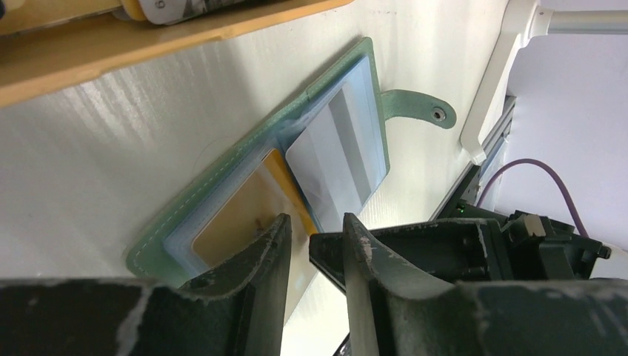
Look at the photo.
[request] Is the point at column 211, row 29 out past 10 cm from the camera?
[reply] nope
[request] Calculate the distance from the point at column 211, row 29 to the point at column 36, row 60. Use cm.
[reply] 3.2 cm
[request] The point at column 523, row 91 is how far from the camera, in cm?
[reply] 56.5 cm
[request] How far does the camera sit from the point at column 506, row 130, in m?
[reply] 0.585 m
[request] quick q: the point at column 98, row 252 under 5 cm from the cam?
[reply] nope
